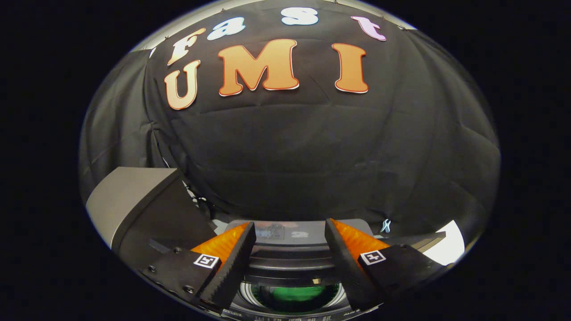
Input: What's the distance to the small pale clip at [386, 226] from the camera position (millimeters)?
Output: about 903 millimeters
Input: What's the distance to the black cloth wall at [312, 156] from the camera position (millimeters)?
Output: about 706 millimeters
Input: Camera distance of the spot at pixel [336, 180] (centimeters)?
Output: about 77.5 centimeters
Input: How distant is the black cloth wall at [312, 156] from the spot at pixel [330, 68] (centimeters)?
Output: about 49.2 centimeters
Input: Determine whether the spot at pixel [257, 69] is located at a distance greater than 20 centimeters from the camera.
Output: yes
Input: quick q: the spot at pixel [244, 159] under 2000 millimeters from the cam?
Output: yes
